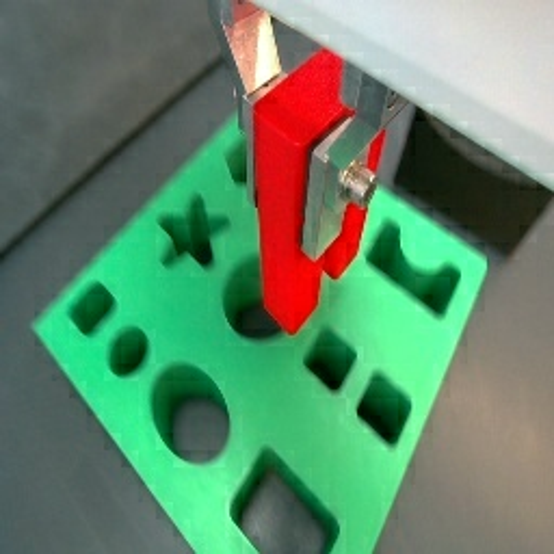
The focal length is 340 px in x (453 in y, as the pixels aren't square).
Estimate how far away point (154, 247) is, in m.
0.255
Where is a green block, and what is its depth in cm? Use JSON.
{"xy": [338, 407], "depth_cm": 20.4}
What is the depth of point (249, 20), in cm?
11.8
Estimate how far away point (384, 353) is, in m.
0.218
